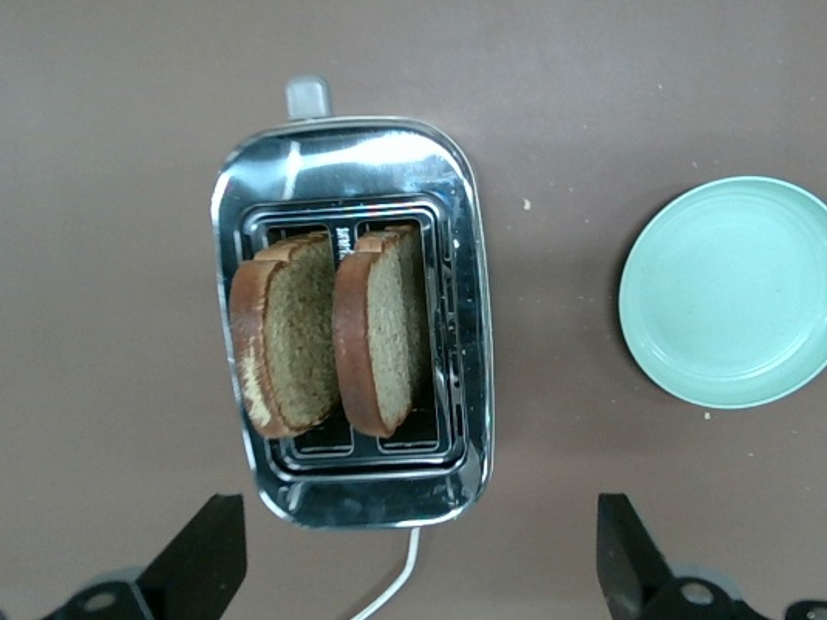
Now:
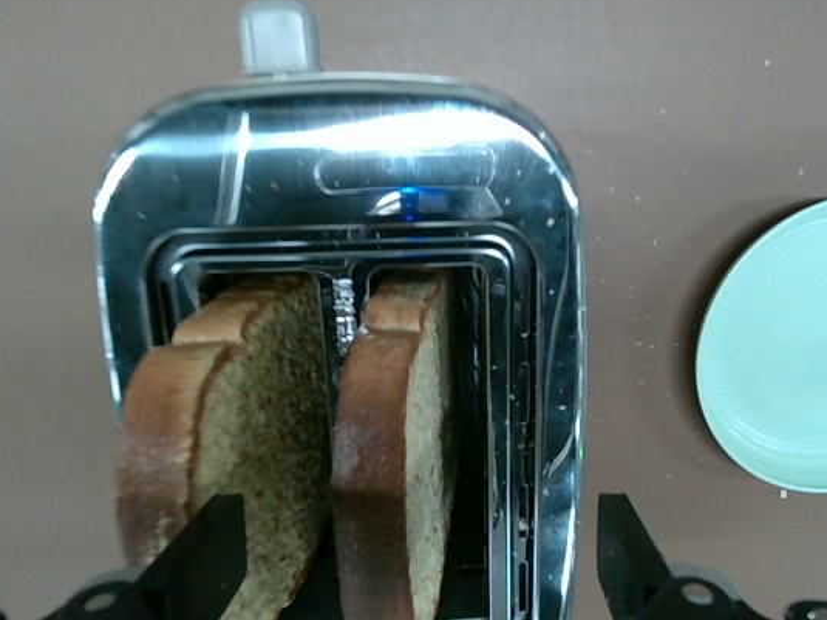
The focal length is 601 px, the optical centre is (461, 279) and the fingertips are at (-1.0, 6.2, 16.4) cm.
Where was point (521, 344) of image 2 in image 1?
[445, 264]
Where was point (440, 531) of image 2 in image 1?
[404, 377]
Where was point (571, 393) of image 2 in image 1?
[474, 291]
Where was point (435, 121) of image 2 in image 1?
[386, 141]
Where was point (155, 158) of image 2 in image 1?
[243, 167]
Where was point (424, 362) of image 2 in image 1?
[385, 270]
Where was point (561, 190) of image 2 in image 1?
[457, 174]
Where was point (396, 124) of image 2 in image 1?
[366, 144]
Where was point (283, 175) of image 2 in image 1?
[309, 173]
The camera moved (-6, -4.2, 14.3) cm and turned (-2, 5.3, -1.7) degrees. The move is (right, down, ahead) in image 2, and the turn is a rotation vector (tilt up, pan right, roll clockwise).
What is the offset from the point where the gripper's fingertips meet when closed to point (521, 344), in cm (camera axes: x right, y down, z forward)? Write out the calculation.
Same point in image 1: (445, 264)
Lens distortion: small
Corrected for the turn = (445, 264) rotated by (2, -5.3, 1.7) degrees = (390, 241)
Disparity in x = 390 - 521 = -131 px
Pixels from centre = 390 - 461 = -71 px
Depth = (focal length * move right - pixels from centre * move ahead) / disparity = (601 * (-6) - (-71) * 14.3) / (-131) = (-3606 - (-1015.3)) / (-131) = -2590.7 / (-131) = 19.8 cm
Right of the camera = (x - centre x) * depth / focal length = (521 - 461) * 19.8 / 601 = 2.0 cm
Down from the camera = (y - centre y) * depth / focal length = (344 - 279) * 19.8 / 601 = 2.1 cm
From the fingertips = (right, down, depth) - fingertips = (2.0, 2.1, 19.8) - (-1.0, 6.2, 16.4) = (3.0, -4.1, 3.4) cm
Between the fingers? no
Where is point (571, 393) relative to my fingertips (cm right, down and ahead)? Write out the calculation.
Same point in image 1: (474, 291)
Lens distortion: small
Corrected for the turn = (474, 291) rotated by (2, -5.3, 1.7) degrees = (418, 270)
Disparity in x = 418 - 571 = -153 px
Pixels from centre = 418 - 461 = -43 px
Depth = (focal length * move right - pixels from centre * move ahead) / disparity = (601 * (-6) - (-43) * 14.3) / (-153) = (-3606 - (-614.9)) / (-153) = -2991.1 / (-153) = 19.5 cm
Right of the camera = (x - centre x) * depth / focal length = (571 - 461) * 19.5 / 601 = 3.6 cm
Down from the camera = (y - centre y) * depth / focal length = (393 - 279) * 19.5 / 601 = 3.7 cm
From the fingertips = (right, down, depth) - fingertips = (3.6, 3.7, 19.5) - (-1.0, 6.2, 16.4) = (4.6, -2.5, 3.1) cm
Between the fingers? no
